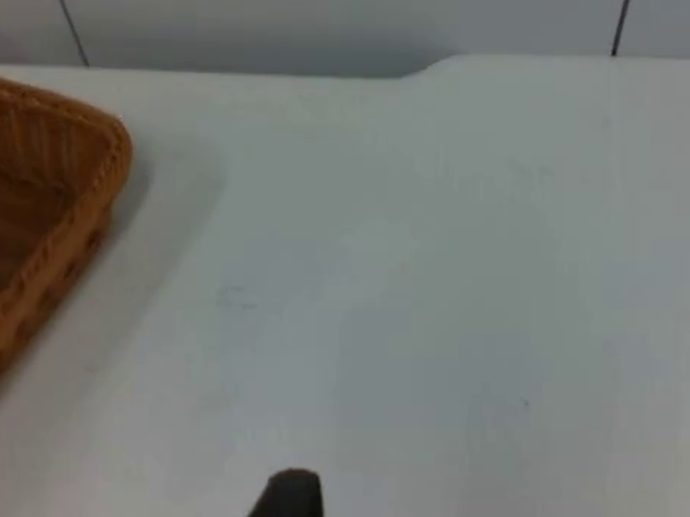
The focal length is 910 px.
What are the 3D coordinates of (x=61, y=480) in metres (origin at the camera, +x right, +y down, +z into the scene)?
(-0.154, 0.121, 0.496)

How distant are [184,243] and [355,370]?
149 millimetres

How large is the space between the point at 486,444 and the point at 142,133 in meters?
0.34

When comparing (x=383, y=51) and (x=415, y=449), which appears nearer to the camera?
(x=415, y=449)

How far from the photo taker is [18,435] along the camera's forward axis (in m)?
0.52

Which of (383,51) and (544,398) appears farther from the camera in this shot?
(383,51)

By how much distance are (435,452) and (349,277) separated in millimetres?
130

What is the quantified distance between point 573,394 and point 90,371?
280mm

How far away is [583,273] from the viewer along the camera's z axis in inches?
22.01

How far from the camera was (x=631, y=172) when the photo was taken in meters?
0.61

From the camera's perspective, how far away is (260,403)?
0.52 meters

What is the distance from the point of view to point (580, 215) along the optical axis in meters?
0.59

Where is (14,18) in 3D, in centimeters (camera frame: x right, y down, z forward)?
(-24.9, -18.0, 70.1)

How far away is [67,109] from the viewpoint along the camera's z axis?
0.57m

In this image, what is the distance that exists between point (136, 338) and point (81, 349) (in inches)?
1.29

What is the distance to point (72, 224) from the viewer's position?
1.717 ft

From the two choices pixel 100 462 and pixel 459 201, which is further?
pixel 459 201

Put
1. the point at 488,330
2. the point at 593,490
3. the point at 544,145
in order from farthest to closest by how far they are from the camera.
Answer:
the point at 544,145 → the point at 488,330 → the point at 593,490

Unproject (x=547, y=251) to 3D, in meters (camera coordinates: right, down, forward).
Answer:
(0.128, -0.005, 0.572)

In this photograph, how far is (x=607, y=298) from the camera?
547 millimetres

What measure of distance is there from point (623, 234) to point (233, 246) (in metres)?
0.25

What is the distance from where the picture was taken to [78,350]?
1.793 feet

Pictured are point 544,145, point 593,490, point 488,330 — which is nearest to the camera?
point 593,490
